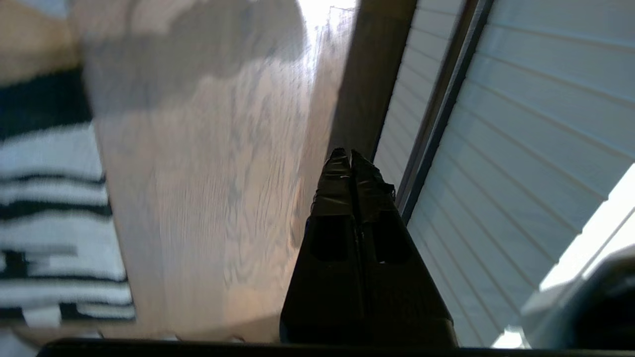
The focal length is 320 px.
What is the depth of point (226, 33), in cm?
46.6
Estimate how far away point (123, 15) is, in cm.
43.8
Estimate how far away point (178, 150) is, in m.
0.549
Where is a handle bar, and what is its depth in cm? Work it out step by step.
Pixel: (441, 114)
Edges: (428, 103), (451, 112)
Span in pixels = sqrt((451 - 428)^2 + (112 - 103)^2) = 25 px
Real span: about 2.1 cm
Distance from the camera = focal length * real span / span in pixels = 320 * 2.1 / 25 = 26.9 cm
